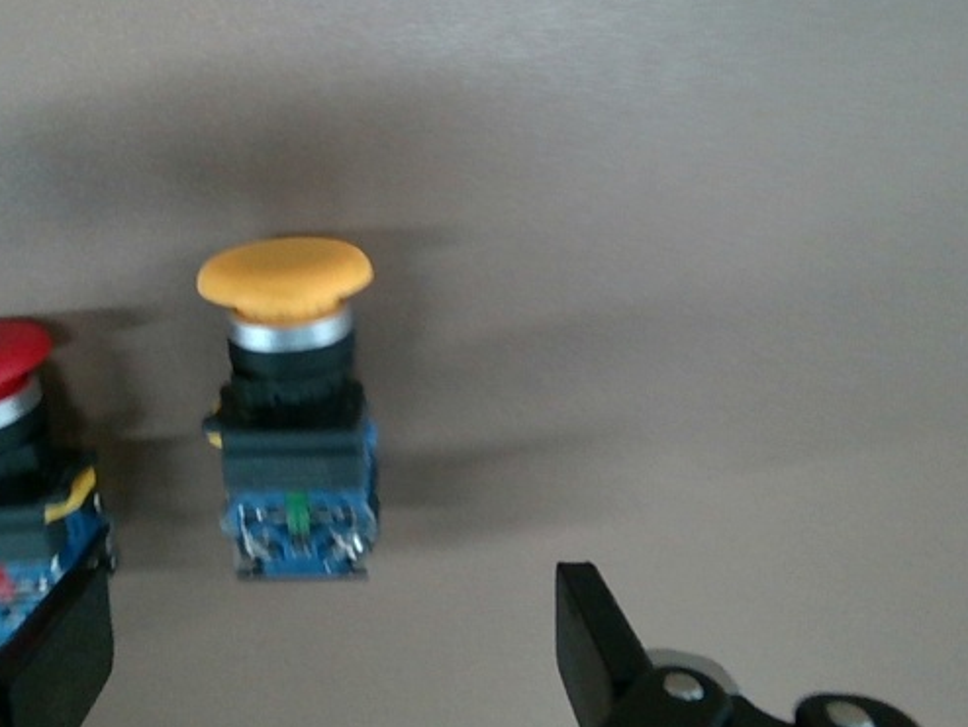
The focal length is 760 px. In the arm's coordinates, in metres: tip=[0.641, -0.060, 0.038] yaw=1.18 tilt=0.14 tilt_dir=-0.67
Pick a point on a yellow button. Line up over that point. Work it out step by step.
Yellow button: pixel (281, 281)
Spot straight below the gripper: (341, 524)
Offset right in the picture ≈ -0.012 m
Offset up in the picture ≈ 0.060 m
Picture right, in the arm's axes = (cos(yaw), sin(yaw)) = (cos(1.18), sin(1.18)) = (0.381, 0.925)
Picture up, in the arm's axes = (-sin(yaw), cos(yaw)) = (-0.925, 0.381)
Move = offset right * picture right + offset up * picture up = -0.012 * (0.381, 0.925) + 0.060 * (-0.925, 0.381) = (-0.060, 0.012) m
Goal = tip + move = (0.641, -0.060) + (-0.060, 0.012) = (0.581, -0.048) m
Distance to move = sqrt((-0.060)^2 + 0.012^2) = 0.061 m
Lined up before moving (within 0.02 m)? 0.061 >= 0.02, so no
